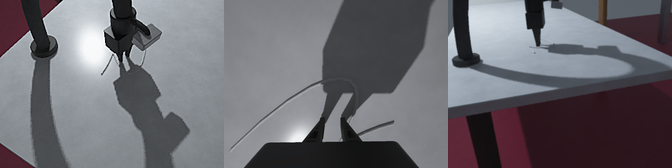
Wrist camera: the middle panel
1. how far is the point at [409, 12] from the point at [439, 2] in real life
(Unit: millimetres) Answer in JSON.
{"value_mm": 41}
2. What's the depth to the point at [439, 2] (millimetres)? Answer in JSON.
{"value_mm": 125}
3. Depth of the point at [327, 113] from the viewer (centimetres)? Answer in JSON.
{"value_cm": 14.6}
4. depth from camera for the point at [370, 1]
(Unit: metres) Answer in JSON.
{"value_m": 0.123}
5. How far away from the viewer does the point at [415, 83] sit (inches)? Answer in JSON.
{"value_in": 5.6}
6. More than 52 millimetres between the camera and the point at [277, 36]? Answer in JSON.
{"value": true}
